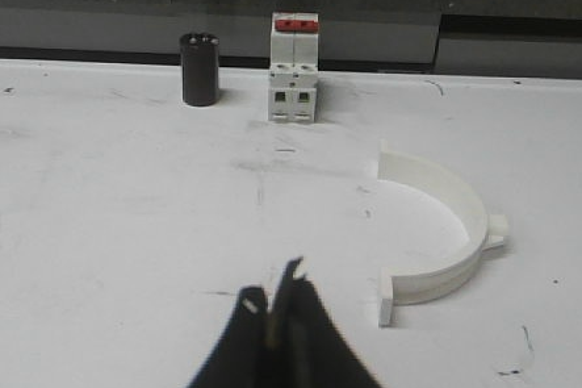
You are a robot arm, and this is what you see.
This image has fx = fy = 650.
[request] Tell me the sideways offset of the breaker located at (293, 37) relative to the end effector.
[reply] right 1.3 centimetres
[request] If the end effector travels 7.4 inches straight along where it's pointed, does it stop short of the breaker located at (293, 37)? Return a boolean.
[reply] true
